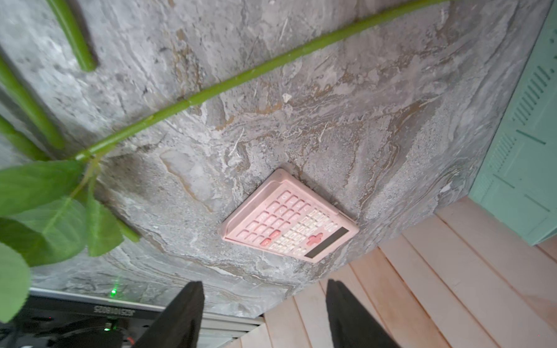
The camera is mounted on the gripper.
Input: How far does the spot at pixel (408, 330) lie from the point of view of this shot? Answer in cm. Tell me briefly.
Output: 34.7 cm.
Input: From the spot at pixel (364, 36), how far is the spot at pixel (251, 146)? Answer in cm. Tell me briefly.
Output: About 9.7 cm.
Input: distance from camera to the spot at pixel (88, 153)? Answer in cm. Tell me briefly.
Output: About 11.2 cm.
